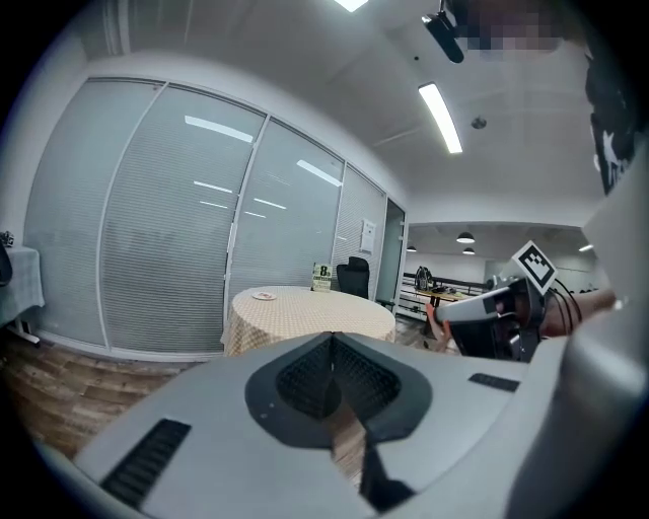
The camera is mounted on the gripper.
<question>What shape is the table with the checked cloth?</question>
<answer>The table is round.</answer>
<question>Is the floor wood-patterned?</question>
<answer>Yes, the floor has a wood pattern.</answer>
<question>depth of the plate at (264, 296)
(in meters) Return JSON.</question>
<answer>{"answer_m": 0.91}</answer>
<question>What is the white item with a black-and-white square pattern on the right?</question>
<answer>It is a fiducial marker attached to a device.</answer>
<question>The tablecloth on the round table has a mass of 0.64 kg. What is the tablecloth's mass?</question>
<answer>The tablecloth's mass is 0.64 kg.</answer>
